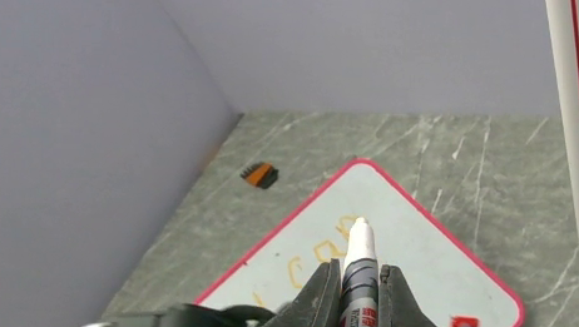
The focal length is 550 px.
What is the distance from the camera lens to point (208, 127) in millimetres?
1172

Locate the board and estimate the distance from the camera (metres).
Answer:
(411, 252), 0.620 metres

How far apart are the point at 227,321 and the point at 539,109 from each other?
63.6 centimetres

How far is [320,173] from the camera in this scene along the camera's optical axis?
94.7 cm

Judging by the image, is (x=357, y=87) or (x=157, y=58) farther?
(x=157, y=58)

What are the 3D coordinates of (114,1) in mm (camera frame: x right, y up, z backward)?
(-286, 269, -996)

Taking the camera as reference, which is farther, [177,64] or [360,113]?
[177,64]

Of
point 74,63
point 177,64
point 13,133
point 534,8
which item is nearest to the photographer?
point 534,8

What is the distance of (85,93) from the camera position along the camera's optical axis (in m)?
0.97

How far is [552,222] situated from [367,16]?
41.2 cm

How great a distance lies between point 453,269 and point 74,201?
641 mm

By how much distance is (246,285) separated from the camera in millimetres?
622

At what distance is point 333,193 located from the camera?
657mm

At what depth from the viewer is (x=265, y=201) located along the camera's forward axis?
37.94 inches

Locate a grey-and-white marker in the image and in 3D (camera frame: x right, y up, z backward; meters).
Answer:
[357, 308], at (0.015, -0.033, -0.119)

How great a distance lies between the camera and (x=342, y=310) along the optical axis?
0.405 ft

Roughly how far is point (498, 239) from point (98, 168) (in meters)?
0.67

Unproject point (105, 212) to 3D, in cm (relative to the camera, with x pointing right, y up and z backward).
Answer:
(-31.0, -8.7, -99.8)

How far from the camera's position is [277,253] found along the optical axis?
0.63m
